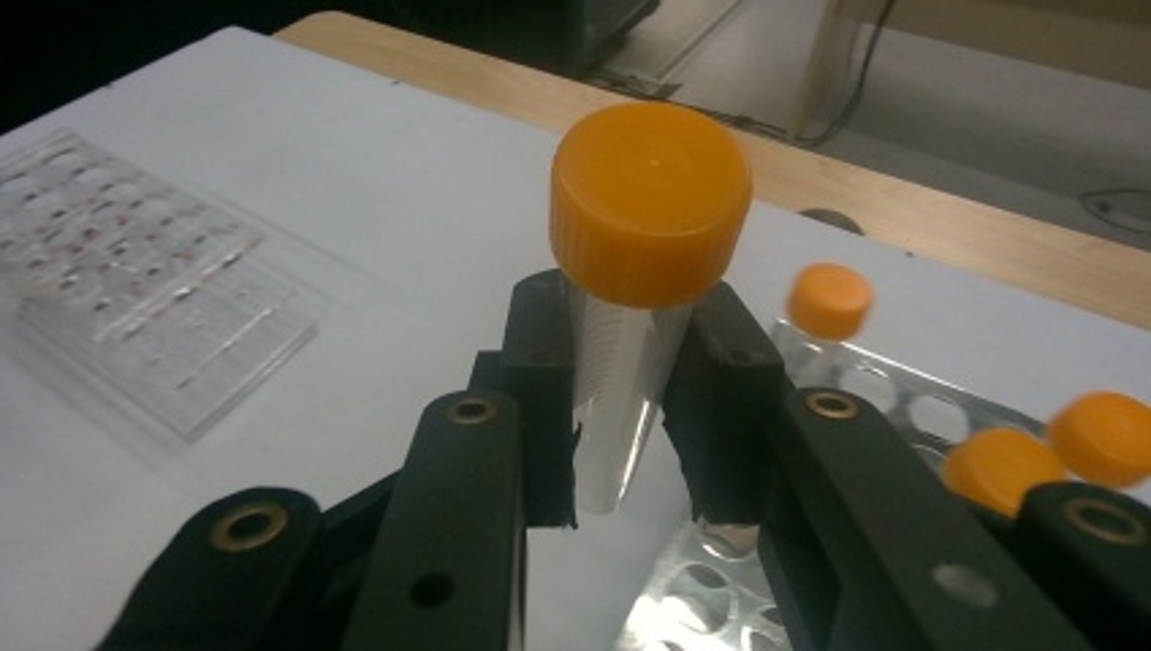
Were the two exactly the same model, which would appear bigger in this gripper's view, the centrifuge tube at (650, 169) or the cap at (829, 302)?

The centrifuge tube.

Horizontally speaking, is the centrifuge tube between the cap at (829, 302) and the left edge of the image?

Yes.

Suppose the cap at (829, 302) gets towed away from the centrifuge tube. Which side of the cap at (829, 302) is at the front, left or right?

Right.

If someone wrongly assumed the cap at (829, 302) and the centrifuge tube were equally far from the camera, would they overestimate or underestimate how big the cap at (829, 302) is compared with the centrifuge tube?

Underestimate.

